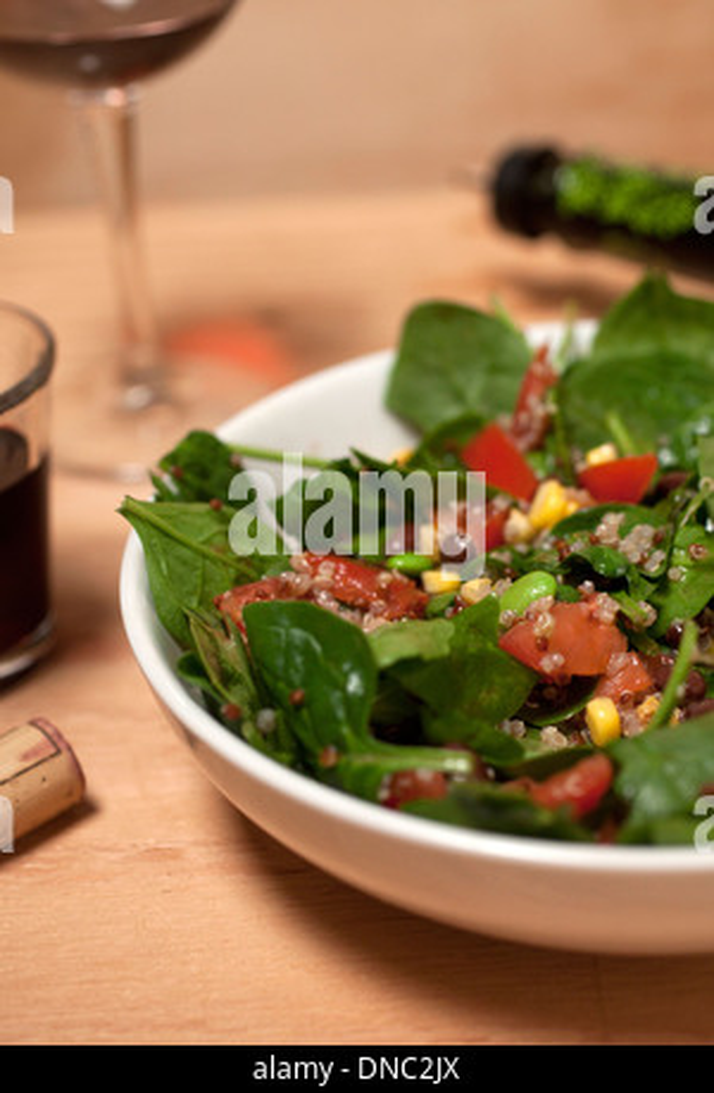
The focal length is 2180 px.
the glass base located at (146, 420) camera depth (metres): 0.70
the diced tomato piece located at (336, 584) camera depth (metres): 0.48
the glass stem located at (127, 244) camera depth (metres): 0.69
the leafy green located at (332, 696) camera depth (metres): 0.44
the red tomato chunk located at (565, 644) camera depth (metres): 0.46
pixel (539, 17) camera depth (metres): 0.83
